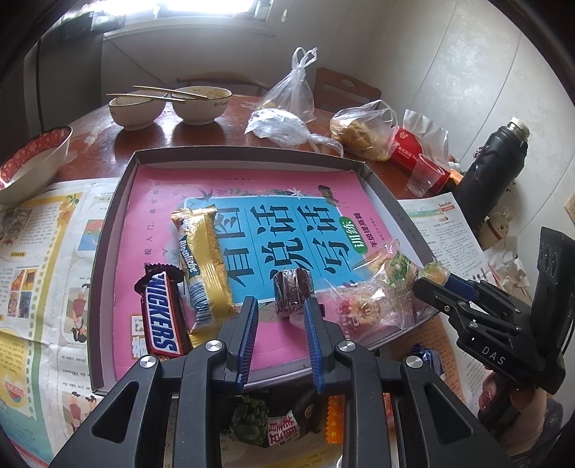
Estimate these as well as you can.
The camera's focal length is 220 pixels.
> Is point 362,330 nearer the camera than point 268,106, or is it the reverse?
point 362,330
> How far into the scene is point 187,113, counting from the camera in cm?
30.4 centimetres
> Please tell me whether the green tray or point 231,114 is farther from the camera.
not visible
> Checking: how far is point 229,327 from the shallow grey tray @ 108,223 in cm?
12.8 centimetres
